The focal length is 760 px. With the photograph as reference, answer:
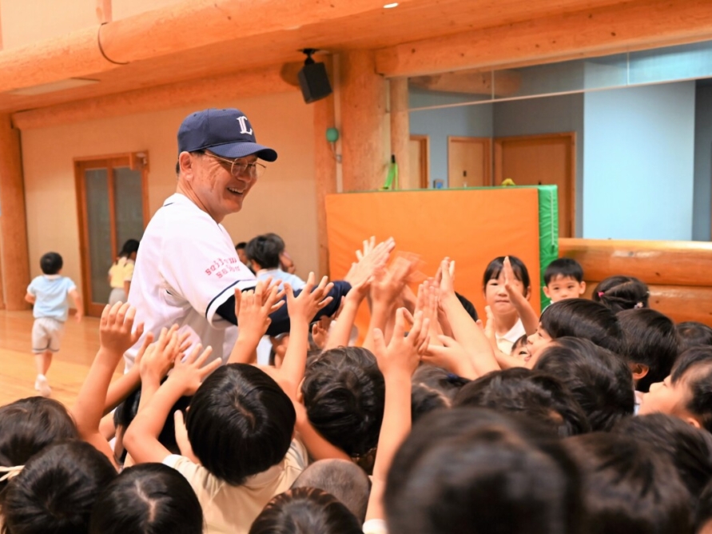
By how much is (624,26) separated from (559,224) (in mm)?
4378

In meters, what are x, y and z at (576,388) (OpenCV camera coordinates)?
(0.48, 0.27, 1.67)

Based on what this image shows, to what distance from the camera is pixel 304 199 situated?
24.2ft

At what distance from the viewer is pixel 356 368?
1.84 metres

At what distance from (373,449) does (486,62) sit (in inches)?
185

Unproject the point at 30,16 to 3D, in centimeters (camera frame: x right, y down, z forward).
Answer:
(-302, -233, 704)

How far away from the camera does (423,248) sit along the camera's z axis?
19.7 feet

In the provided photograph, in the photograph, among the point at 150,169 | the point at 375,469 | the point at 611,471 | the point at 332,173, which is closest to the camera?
the point at 611,471

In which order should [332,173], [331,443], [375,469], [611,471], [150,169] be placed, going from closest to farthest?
[611,471], [375,469], [331,443], [332,173], [150,169]

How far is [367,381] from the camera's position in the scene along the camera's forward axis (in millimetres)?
1804

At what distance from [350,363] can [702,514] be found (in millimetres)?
914

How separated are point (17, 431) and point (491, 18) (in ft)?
15.5

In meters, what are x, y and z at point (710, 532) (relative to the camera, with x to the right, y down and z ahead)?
(0.52, 0.39, 1.11)

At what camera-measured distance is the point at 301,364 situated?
201cm

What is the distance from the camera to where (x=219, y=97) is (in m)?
7.79

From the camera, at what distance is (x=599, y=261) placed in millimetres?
5675

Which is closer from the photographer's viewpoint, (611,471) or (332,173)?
(611,471)

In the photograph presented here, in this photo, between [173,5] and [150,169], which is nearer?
[173,5]

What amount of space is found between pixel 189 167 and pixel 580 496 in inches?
67.4

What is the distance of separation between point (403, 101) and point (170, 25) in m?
2.16

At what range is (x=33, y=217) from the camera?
34.9 ft

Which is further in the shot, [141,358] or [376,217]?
[376,217]

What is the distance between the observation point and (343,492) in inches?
58.8
